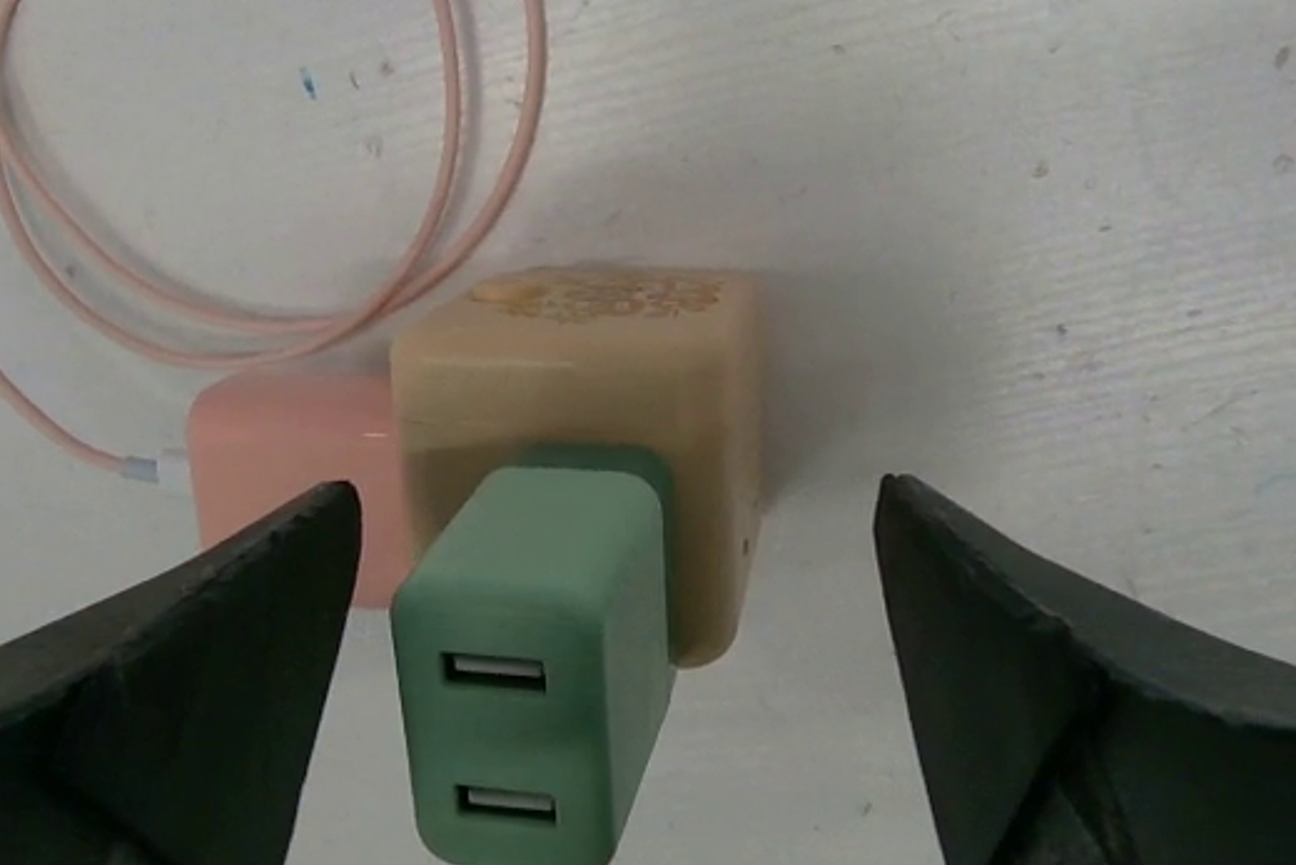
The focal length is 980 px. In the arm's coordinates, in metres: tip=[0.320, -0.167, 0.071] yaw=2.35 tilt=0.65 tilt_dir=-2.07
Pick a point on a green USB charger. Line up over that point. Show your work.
Green USB charger: at (534, 684)
Going straight down, the gripper lands at: (620, 489)
Gap right in the image ≈ 0.001 m
Gap up in the image ≈ -0.006 m
Image right, in the arm's axes = (cos(yaw), sin(yaw)) = (cos(2.35), sin(2.35)) = (-0.703, 0.711)
Image up, in the arm's axes = (-sin(yaw), cos(yaw)) = (-0.711, -0.703)
Move = gap right × image right + gap up × image up = 0.001 × (-0.703, 0.711) + (-0.006) × (-0.711, -0.703) = (0.004, 0.005) m
Target = tip + move = (0.320, -0.167) + (0.004, 0.005) = (0.324, -0.162) m
Length of the move = √(0.004² + 0.005²) = 0.006 m
Lined up before moving (within 0.02 m)? 0.006 < 0.02, so yes
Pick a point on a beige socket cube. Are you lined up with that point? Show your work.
Beige socket cube: at (584, 410)
Going straight down, the gripper lands at: (620, 489)
Gap right in the image ≈ -0.004 m
Gap up in the image ≈ 0.014 m
Image right, in the arm's axes = (cos(yaw), sin(yaw)) = (cos(2.35), sin(2.35)) = (-0.703, 0.711)
Image up, in the arm's axes = (-sin(yaw), cos(yaw)) = (-0.711, -0.703)
Move = gap right × image right + gap up × image up = -0.004 × (-0.703, 0.711) + 0.014 × (-0.711, -0.703) = (-0.007, -0.013) m
Target = tip + move = (0.320, -0.167) + (-0.007, -0.013) = (0.313, -0.180) m
Length of the move = √((-0.007)² + (-0.013)²) = 0.015 m
Lined up (within 0.02 m)? 0.015 < 0.02, so yes
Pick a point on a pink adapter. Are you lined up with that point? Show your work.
Pink adapter: at (285, 459)
Going straight down, the gripper lands at: (620, 489)
Gap right in the image ≈ -0.064 m
Gap up in the image ≈ -0.005 m (measured in the arm's xy plane; from this camera angle, the point appears above the landing spot)
Image right, in the arm's axes = (cos(yaw), sin(yaw)) = (cos(2.35), sin(2.35)) = (-0.703, 0.711)
Image up, in the arm's axes = (-sin(yaw), cos(yaw)) = (-0.711, -0.703)
Move = gap right × image right + gap up × image up = -0.064 × (-0.703, 0.711) + (-0.005) × (-0.711, -0.703) = (0.049, -0.042) m
Target = tip + move = (0.320, -0.167) + (0.049, -0.042) = (0.369, -0.209) m
Length of the move = √(0.049² + (-0.042)²) = 0.065 m
Lined up (within 0.02 m)? 0.065 ≥ 0.02, so no
